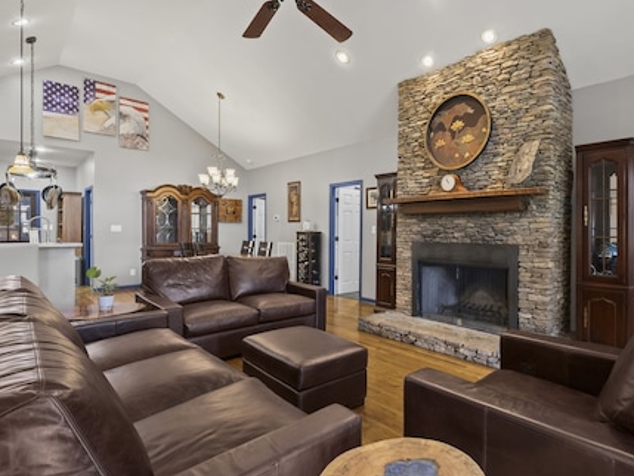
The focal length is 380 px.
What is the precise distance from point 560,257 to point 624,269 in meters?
0.57

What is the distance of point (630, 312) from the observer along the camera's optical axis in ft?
10.1

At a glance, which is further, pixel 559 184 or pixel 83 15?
pixel 83 15

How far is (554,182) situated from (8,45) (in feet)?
22.4

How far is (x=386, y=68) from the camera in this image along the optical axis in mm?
4733

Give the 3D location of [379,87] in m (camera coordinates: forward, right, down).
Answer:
(5.09, 0.89, -2.04)

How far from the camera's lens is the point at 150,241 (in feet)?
26.8

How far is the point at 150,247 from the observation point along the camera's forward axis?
8142 mm

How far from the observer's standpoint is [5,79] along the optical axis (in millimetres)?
7055

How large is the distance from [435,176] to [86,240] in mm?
7487

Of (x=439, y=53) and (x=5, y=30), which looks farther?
(x=5, y=30)

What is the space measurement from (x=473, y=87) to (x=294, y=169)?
14.8 feet

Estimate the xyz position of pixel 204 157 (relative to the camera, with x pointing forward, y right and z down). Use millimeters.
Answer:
(9069, -2406, -1814)

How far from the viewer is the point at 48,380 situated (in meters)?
0.90

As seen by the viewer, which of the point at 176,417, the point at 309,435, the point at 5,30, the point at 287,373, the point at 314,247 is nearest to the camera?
the point at 309,435

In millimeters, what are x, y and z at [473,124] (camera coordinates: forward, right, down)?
(4035, 1781, -1269)

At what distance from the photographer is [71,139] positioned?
7.61 m

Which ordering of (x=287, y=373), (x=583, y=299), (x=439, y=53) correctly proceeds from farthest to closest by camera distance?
(x=439, y=53), (x=583, y=299), (x=287, y=373)

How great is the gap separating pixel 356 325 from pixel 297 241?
3.02m

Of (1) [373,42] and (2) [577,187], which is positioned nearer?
(2) [577,187]

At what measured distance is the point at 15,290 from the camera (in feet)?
6.85

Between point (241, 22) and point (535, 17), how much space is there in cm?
361

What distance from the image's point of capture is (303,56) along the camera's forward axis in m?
5.20
